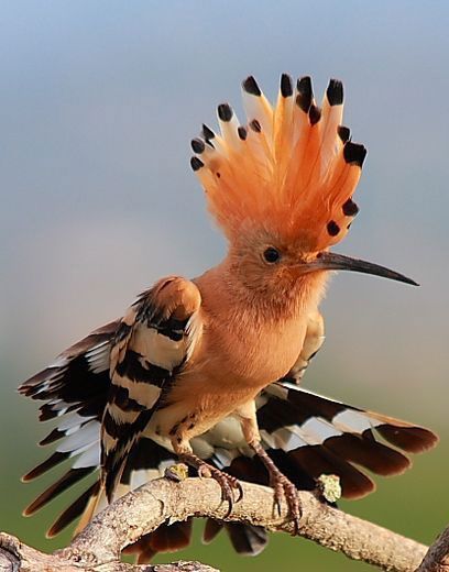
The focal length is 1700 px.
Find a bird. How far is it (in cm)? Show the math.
Location: (230, 338)
Edge pixels: (138, 559), (339, 80)
Span in pixels = sqrt((339 - 138)**2 + (559 - 80)**2) = 519 px
True span ~ 22.5 cm
Distance = focal length * true span / span in pixels = 1700 * 22.5 / 519 = 73.7 cm
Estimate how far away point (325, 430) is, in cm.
78.9
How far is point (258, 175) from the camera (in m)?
0.72
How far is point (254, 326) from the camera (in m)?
0.73
